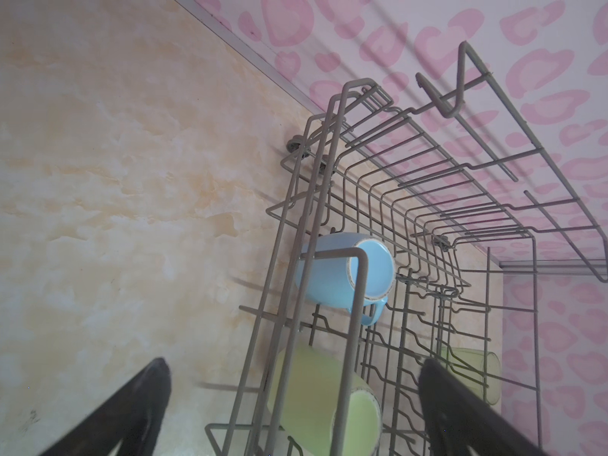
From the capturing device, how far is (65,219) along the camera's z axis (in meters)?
0.224

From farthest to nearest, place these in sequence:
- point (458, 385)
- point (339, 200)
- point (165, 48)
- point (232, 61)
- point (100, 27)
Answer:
point (339, 200) > point (232, 61) > point (165, 48) > point (100, 27) > point (458, 385)

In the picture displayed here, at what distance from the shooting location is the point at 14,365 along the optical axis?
196mm

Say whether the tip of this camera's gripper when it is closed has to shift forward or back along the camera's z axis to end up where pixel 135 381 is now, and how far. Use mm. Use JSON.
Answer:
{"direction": "back", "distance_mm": 17}

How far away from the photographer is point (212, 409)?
28.0cm

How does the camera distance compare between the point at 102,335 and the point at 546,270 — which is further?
the point at 546,270

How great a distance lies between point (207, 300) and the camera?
0.290 m

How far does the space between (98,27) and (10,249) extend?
223 millimetres

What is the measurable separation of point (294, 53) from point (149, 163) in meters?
0.258

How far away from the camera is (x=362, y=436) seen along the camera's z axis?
0.716 ft

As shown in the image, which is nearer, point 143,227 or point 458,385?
point 458,385

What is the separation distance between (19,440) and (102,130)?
261 millimetres

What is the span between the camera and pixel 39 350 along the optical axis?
0.672 ft

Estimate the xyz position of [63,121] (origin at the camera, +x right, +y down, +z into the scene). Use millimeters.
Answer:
(-230, -96, 231)

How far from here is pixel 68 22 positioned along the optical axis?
242 millimetres

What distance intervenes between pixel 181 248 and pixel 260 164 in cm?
14.7

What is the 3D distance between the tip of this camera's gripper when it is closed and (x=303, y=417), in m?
0.167

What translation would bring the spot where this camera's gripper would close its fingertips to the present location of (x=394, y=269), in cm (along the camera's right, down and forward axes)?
(9.6, -1.1, 16.8)

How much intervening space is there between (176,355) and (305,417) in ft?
0.483

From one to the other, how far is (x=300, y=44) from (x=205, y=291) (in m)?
0.341

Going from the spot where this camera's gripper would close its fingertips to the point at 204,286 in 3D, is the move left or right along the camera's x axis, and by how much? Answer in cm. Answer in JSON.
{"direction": "left", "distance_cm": 11.0}

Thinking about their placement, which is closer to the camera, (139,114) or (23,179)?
(23,179)

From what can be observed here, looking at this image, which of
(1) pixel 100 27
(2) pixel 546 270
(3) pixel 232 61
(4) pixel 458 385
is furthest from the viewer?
(2) pixel 546 270

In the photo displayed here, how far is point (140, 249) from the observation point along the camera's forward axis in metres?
0.257

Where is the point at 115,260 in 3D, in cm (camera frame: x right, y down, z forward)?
(-18.8, 3.0, 24.3)

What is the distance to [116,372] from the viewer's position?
0.234 meters

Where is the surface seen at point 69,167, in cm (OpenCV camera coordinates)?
(-22.3, -5.3, 23.0)
